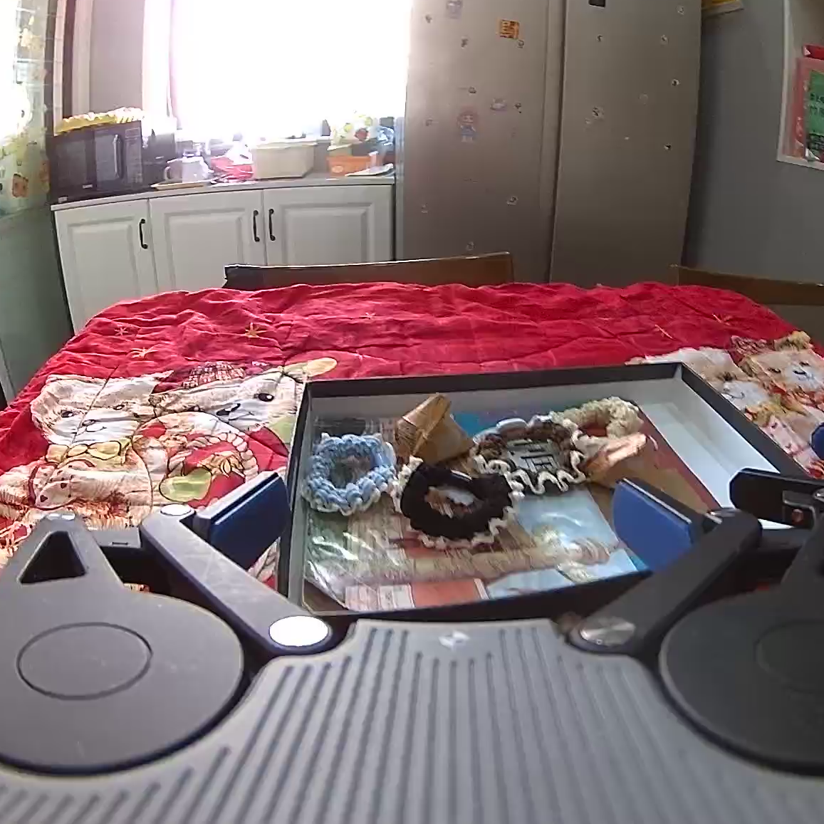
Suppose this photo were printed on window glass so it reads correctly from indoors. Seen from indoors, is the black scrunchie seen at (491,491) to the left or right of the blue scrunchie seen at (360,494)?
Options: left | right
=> right
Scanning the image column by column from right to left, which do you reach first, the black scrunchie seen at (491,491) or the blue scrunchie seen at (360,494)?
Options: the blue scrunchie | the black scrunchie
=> the black scrunchie
